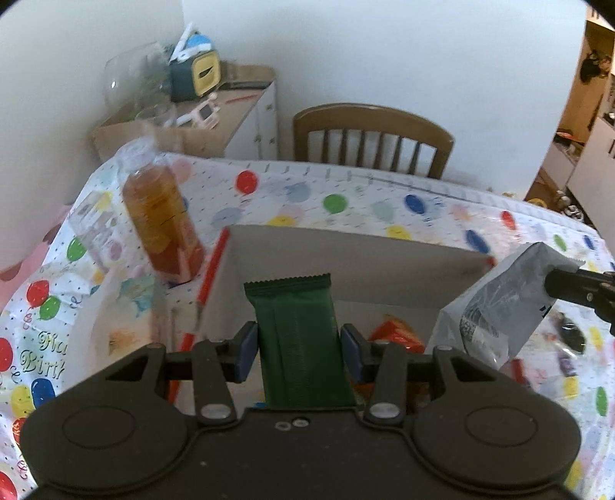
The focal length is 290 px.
Estimate the distance between the camera and point (179, 222).
a) 0.62 metres
b) 0.30 metres
b)

Estimate the distance between the camera and point (471, 58).
a) 0.72 metres
b) 1.12 metres
a)

Estimate the distance between the camera and point (199, 68).
a) 0.65 metres
b) 0.31 metres
a)

Estimate the distance between the camera and point (386, 245).
a) 0.27 metres
b) 0.47 metres
a)

Estimate the distance between the camera and point (263, 18).
a) 2.69 metres
b) 0.73 metres
c) 1.40 metres
d) 5.17 metres
b)

Estimate the distance between the camera and point (538, 214).
a) 0.27 metres
b) 0.15 metres
c) 0.84 metres
d) 0.47 metres
d)

how far apart point (133, 115) and point (471, 58)
a) 1.12 metres
b) 2.45 metres
c) 0.51 metres
a)

Tell me the distance from the viewpoint to point (133, 115).
a) 0.31 metres
b) 0.53 metres
b)

